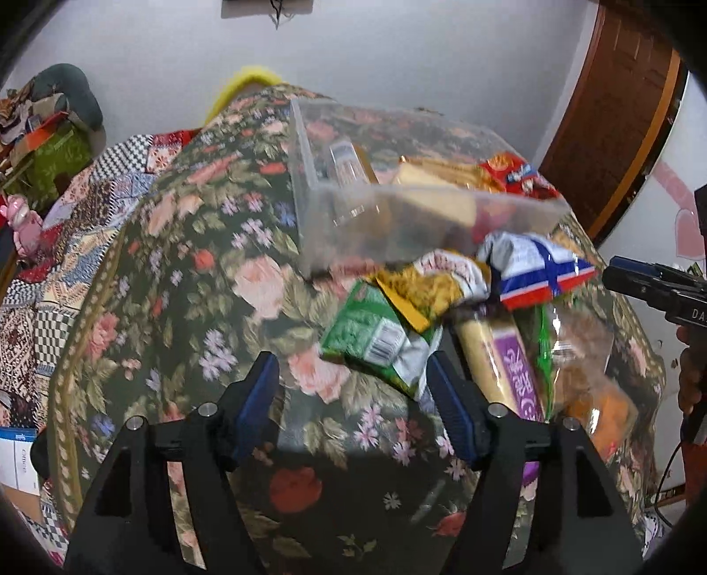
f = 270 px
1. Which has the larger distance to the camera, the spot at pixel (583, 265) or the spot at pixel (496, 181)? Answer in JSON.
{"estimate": "spot at pixel (496, 181)"}
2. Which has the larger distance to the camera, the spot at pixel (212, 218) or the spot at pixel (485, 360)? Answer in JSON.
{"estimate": "spot at pixel (212, 218)"}
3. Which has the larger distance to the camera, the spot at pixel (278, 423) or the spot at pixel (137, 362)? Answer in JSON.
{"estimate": "spot at pixel (137, 362)"}
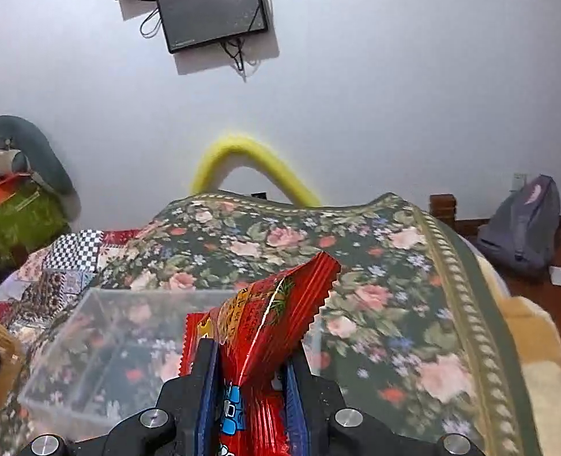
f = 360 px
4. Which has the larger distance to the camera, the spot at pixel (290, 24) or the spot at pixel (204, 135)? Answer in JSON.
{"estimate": "spot at pixel (204, 135)"}
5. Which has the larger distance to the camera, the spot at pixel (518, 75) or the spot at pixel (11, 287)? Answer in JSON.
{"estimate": "spot at pixel (518, 75)"}
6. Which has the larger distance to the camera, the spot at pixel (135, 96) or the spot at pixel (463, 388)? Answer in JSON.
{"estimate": "spot at pixel (135, 96)"}
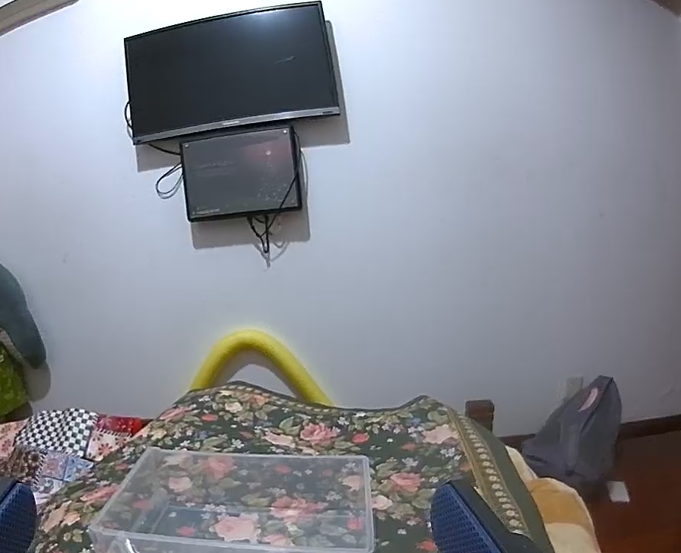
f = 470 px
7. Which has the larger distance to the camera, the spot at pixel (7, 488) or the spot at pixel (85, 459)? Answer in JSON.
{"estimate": "spot at pixel (85, 459)"}
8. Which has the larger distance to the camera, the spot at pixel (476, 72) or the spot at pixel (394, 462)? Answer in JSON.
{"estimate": "spot at pixel (476, 72)"}
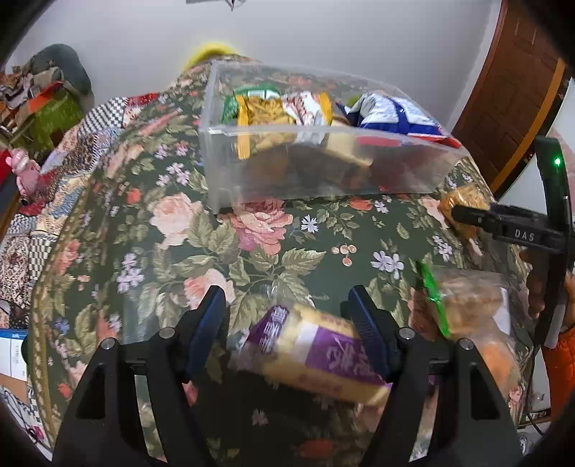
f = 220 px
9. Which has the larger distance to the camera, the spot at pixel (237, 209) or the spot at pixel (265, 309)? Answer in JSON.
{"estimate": "spot at pixel (237, 209)"}
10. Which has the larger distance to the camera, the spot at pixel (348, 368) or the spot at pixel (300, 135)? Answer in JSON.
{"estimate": "spot at pixel (300, 135)"}
